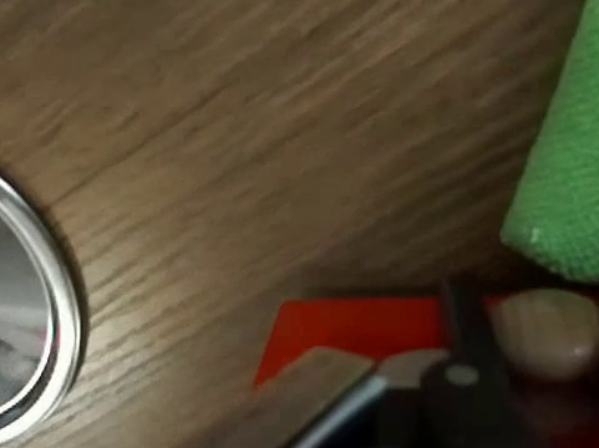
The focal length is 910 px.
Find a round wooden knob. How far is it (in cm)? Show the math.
Pixel: (552, 327)
Opposite edges: (539, 288), (567, 381)
Apparent size = sqrt((567 - 539)**2 + (381 - 288)**2) = 97 px
Physical size ~ 1.8 cm
Depth = focal length * physical size / apparent size = 910 * 1.8 / 97 = 16.9 cm
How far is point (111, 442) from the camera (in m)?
0.257
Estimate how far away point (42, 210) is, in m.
0.229
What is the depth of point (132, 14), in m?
0.205
